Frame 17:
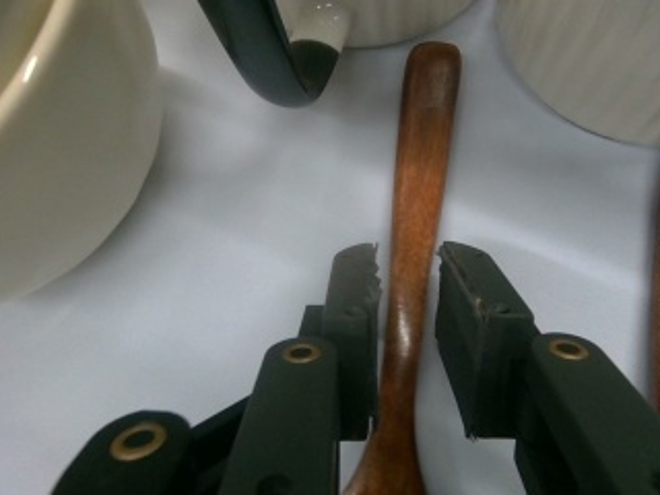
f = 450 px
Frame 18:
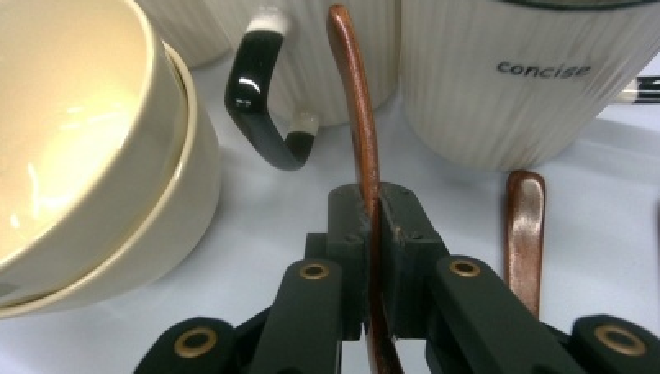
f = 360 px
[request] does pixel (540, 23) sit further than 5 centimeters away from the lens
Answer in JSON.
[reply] {"answer": true}
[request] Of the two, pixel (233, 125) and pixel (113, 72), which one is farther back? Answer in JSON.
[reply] {"answer": "pixel (233, 125)"}
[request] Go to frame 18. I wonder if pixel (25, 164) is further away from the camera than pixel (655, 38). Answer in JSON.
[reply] {"answer": true}
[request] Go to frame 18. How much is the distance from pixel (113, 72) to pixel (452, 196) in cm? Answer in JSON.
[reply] {"answer_cm": 16.2}
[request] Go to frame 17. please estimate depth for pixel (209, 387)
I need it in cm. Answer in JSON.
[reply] {"answer_cm": 11.7}
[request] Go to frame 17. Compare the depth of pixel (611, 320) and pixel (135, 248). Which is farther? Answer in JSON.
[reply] {"answer": "pixel (135, 248)"}
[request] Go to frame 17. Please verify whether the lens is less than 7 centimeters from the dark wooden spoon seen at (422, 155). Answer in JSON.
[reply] {"answer": false}
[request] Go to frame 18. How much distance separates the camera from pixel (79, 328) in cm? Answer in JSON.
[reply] {"answer_cm": 17.1}
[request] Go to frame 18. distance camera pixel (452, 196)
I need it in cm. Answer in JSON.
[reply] {"answer_cm": 16.6}
